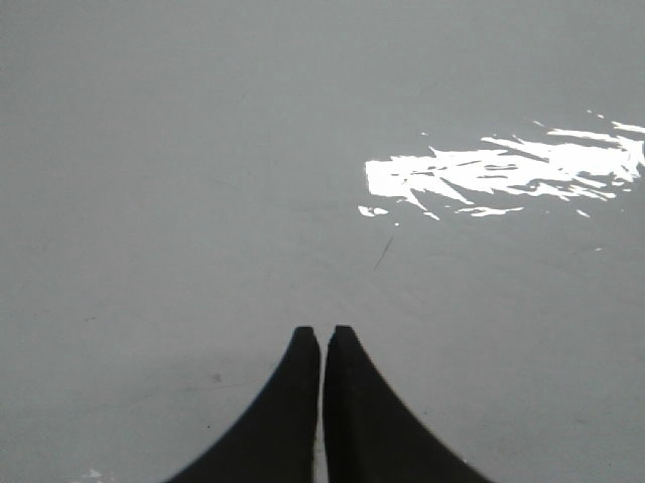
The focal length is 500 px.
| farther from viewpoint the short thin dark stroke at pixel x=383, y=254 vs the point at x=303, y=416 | short thin dark stroke at pixel x=383, y=254 |
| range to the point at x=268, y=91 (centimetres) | 26 |
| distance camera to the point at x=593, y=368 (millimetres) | 190 |
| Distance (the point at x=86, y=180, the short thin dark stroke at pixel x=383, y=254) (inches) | 6 |
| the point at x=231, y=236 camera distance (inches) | 9 |
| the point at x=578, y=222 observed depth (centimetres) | 22 |
